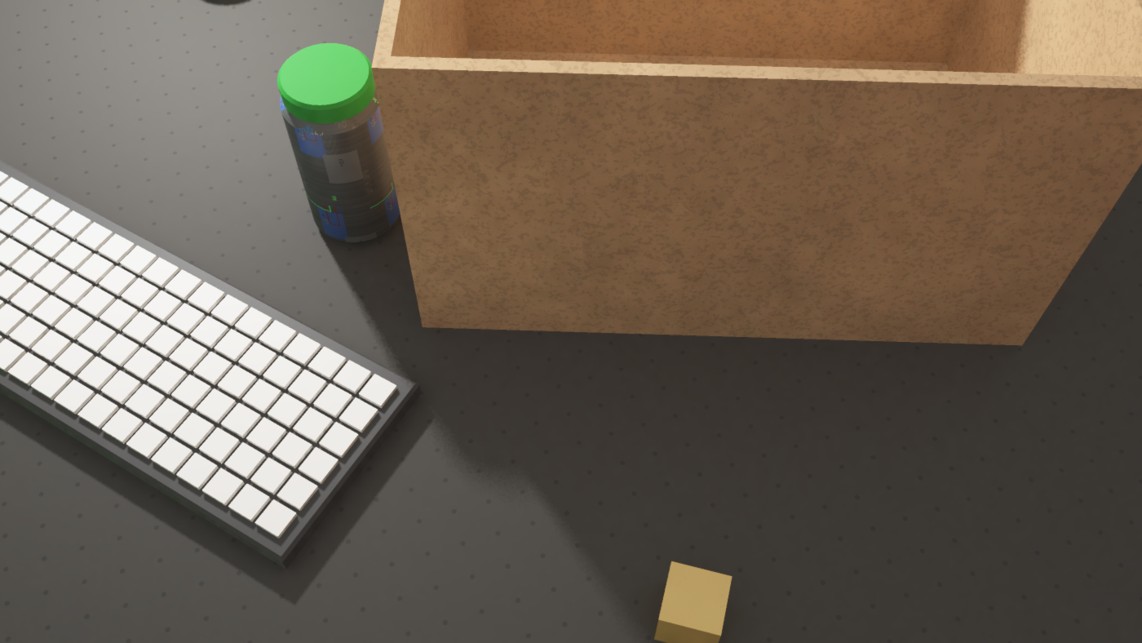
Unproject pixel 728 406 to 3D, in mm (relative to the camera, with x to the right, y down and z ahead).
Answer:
(95, 52, 658)

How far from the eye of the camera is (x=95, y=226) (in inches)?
27.98

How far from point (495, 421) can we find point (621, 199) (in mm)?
162

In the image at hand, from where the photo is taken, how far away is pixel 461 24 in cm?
77.7

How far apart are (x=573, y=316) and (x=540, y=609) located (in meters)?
0.18

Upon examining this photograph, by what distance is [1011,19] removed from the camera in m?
0.70

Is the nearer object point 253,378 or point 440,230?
point 440,230

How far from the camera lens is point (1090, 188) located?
1.833ft

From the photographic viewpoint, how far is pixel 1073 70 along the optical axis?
60.4cm

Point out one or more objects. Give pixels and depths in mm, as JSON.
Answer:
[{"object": "jar", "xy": [338, 141], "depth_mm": 640}]

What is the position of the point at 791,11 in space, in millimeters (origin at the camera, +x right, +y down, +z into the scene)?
(160, -225, 785)

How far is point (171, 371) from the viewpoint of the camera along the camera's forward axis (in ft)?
2.13

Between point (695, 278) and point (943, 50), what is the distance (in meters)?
0.32

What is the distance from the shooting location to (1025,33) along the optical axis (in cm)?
67.3

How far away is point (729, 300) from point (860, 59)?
280 millimetres

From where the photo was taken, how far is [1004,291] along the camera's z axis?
63.6cm

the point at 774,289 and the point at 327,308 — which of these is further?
the point at 327,308

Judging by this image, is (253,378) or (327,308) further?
(327,308)
